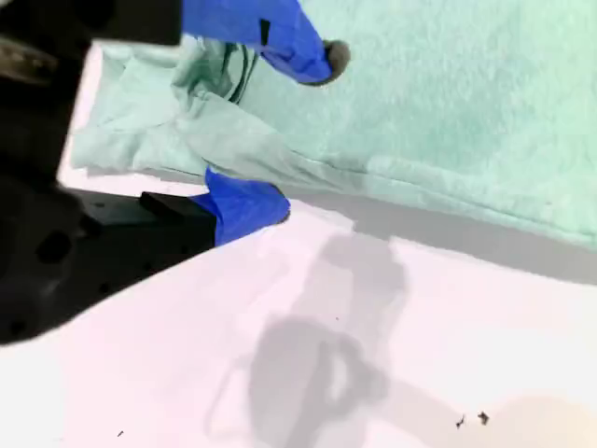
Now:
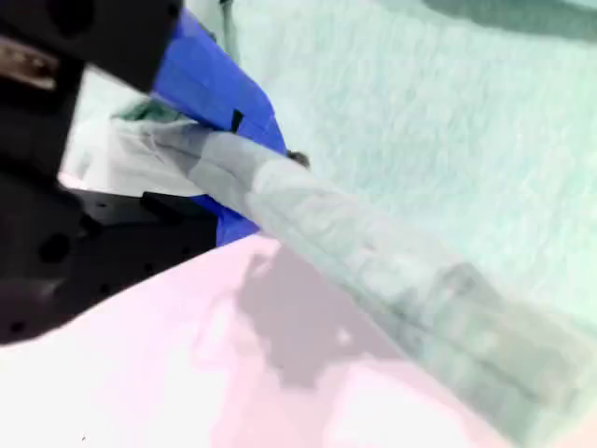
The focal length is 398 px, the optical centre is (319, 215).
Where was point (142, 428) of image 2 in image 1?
[180, 433]
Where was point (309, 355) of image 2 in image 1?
[358, 329]
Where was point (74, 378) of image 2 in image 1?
[104, 391]
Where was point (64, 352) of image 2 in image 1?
[95, 365]
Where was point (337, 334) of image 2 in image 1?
[385, 305]
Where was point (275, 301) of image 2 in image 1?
[321, 283]
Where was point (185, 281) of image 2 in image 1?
[227, 276]
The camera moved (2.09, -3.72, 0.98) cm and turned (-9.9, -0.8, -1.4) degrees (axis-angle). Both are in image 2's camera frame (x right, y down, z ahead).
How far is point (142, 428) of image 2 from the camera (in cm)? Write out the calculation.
Same point in image 1: (180, 433)
Lens distortion: too large to triangulate
Depth by eye ≈ 19.4 cm
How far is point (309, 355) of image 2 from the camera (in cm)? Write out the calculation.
Same point in image 1: (358, 329)
Lens distortion: too large to triangulate
Depth by eye ≈ 15.5 cm
